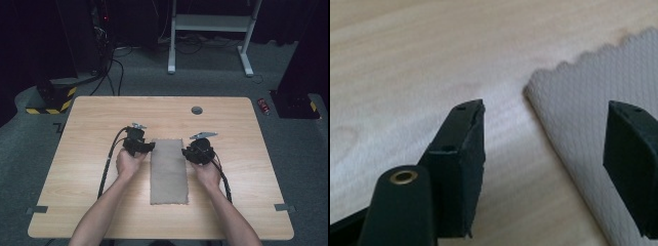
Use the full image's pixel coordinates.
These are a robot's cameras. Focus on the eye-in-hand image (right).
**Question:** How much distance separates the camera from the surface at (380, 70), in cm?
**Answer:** Close to 13.4 centimetres.

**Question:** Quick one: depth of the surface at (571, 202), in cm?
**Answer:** 11.9 centimetres or so.

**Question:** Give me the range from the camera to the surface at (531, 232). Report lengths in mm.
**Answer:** Depth: 114 millimetres.

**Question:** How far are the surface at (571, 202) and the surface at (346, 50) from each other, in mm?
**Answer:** Looks like 114 millimetres.

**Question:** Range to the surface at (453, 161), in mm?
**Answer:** Close to 74 millimetres.

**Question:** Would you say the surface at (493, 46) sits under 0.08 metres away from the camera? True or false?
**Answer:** False.

